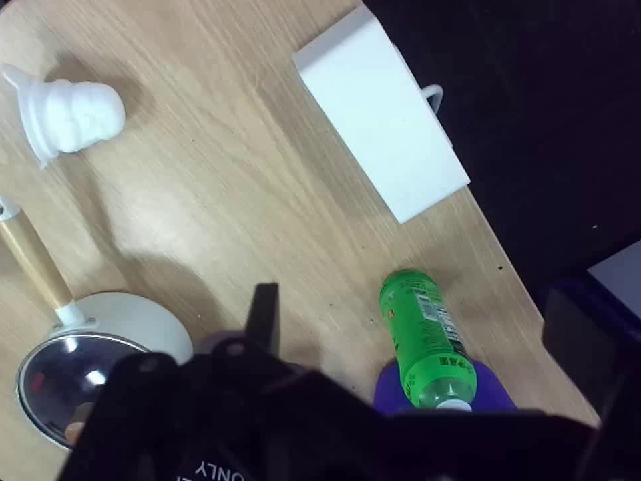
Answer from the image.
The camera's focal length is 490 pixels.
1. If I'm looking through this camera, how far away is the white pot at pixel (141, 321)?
About 51 cm.
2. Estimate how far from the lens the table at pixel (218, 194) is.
About 50 cm.
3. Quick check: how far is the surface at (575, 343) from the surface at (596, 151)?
About 145 cm.
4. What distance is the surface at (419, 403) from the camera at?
About 41 cm.
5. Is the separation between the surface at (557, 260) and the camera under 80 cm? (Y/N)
N.
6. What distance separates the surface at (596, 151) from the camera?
About 137 cm.
